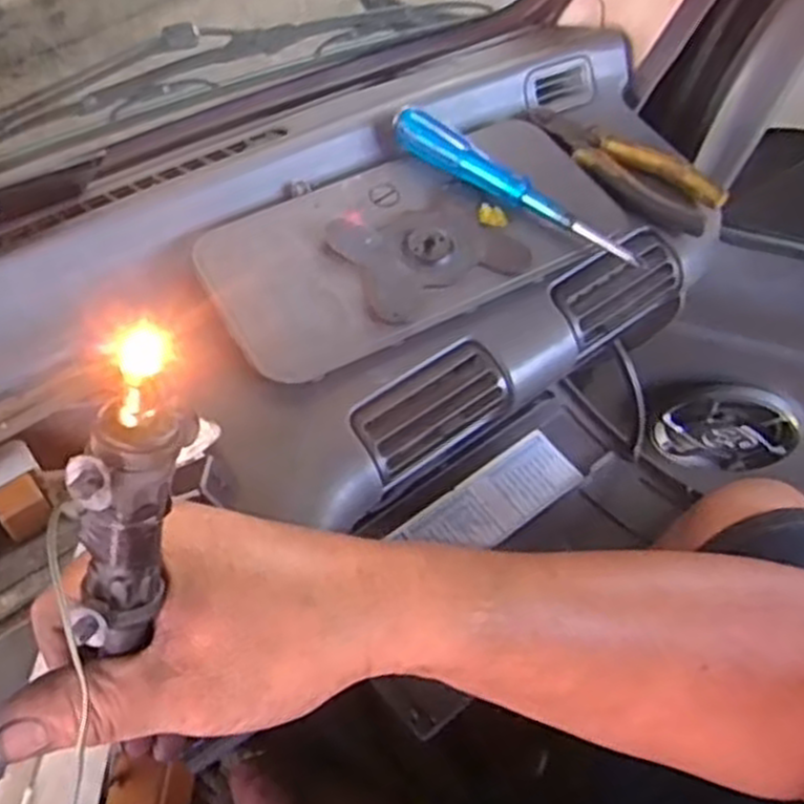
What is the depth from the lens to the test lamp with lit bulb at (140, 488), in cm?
23.8
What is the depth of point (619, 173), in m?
0.605
